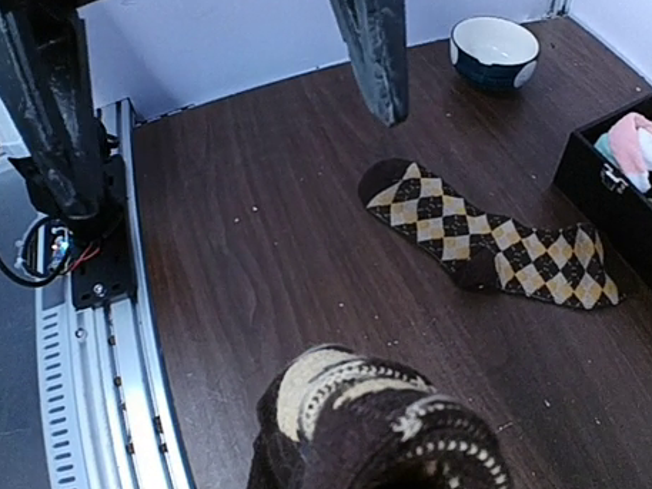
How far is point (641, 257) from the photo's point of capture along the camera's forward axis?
0.393 m

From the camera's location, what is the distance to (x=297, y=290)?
17.15 inches

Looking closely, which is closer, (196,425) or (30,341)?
(196,425)

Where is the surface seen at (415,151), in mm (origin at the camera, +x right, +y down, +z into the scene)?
(98, -101, 518)

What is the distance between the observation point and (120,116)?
596mm

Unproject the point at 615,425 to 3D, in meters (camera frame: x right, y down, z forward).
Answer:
(0.236, 0.156, 0.333)

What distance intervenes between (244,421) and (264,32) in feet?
1.604

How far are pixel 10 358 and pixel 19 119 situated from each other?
42.7cm

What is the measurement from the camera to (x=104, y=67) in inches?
22.29

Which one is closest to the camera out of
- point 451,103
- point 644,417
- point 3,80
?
point 3,80

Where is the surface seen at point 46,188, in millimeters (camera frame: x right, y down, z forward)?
(-251, -45, 383)

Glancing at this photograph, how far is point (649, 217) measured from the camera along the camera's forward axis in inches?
14.31

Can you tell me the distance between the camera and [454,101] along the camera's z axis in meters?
0.562

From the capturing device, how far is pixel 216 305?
433 mm

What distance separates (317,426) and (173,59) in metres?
0.621

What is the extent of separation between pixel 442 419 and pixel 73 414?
42.3 cm

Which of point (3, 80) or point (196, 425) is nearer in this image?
point (3, 80)

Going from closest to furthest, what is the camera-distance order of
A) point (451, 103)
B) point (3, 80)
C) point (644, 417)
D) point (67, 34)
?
point (3, 80) → point (67, 34) → point (644, 417) → point (451, 103)

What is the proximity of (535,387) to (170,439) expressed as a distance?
0.303m

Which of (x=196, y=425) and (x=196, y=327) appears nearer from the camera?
(x=196, y=425)

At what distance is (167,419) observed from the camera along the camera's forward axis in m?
0.374

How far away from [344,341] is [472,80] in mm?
350

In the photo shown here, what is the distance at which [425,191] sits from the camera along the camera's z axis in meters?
0.466
